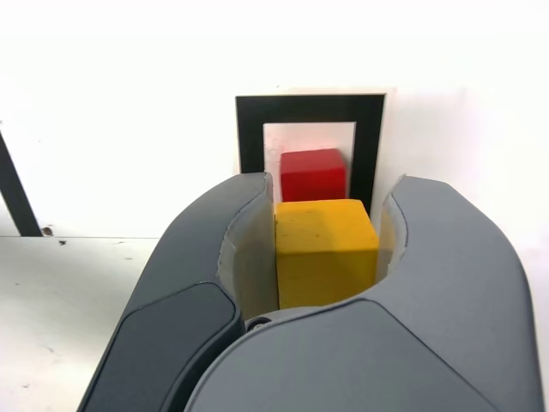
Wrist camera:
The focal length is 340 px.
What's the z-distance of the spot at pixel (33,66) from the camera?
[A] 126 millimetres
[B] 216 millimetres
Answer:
[B]
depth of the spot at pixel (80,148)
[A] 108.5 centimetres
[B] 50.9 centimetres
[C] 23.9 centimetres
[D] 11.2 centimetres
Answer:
[C]
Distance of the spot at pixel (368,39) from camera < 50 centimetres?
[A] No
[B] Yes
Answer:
[B]
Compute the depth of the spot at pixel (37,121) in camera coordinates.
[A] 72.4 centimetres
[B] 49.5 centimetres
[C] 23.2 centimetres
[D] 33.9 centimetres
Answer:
[C]
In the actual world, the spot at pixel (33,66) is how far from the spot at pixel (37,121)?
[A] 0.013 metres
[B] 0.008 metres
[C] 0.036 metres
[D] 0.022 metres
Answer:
[C]
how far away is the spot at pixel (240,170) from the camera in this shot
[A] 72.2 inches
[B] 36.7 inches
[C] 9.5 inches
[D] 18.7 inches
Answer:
[C]
